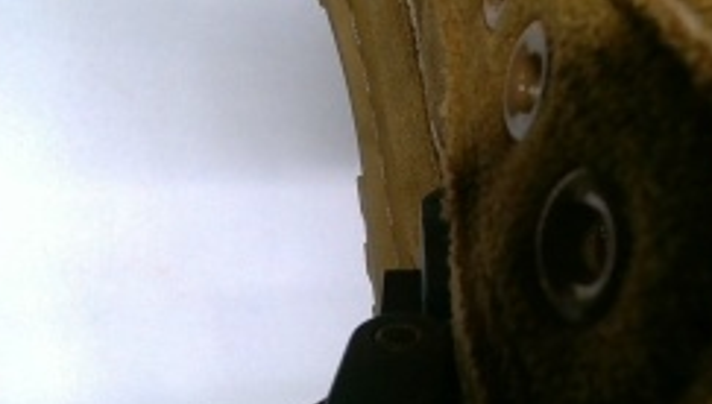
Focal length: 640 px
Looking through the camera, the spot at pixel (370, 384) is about 3.0 inches away.
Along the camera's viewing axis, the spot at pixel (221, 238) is 14.0 inches out.
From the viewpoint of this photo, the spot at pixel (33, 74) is 13.4 inches away.
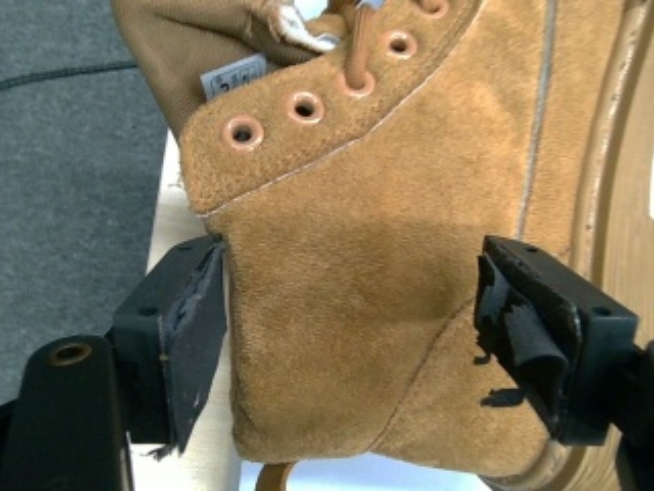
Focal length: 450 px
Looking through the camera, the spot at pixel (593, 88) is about 5.1 inches away.
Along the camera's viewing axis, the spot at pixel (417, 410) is 4.8 inches out.
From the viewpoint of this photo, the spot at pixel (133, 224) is 31.1 inches away.
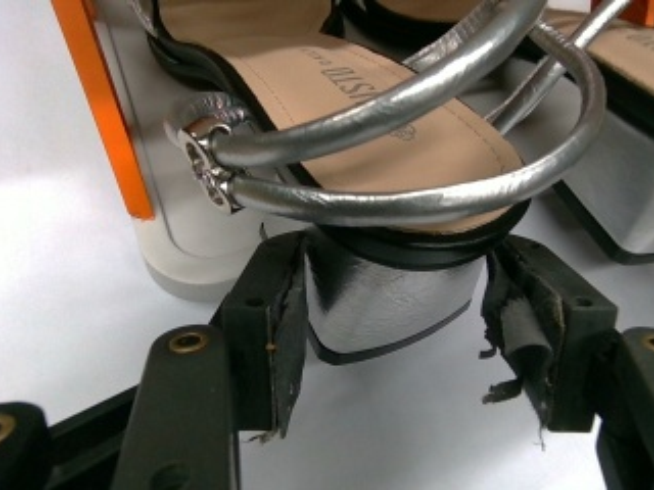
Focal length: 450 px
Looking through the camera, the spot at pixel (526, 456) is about 5.1 inches away.
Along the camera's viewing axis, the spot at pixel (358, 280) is 3.5 inches out.
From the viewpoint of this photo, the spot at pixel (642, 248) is 5.5 inches away.
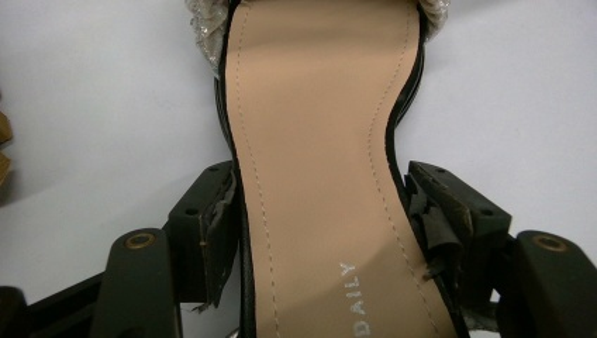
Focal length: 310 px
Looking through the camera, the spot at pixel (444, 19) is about 4.8 inches away.
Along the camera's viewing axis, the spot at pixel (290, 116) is 4.1 inches out.
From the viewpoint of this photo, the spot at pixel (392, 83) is 4.6 inches away.
